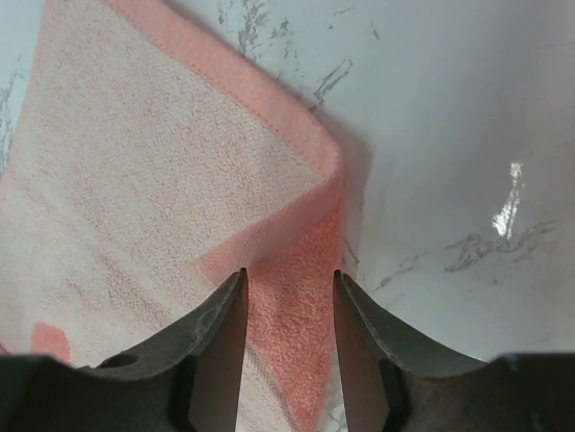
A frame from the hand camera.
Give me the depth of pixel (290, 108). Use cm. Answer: 16.5 cm
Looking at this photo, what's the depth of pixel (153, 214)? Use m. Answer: 0.208 m
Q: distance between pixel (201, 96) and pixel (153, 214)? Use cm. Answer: 6.7 cm
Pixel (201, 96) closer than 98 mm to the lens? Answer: No
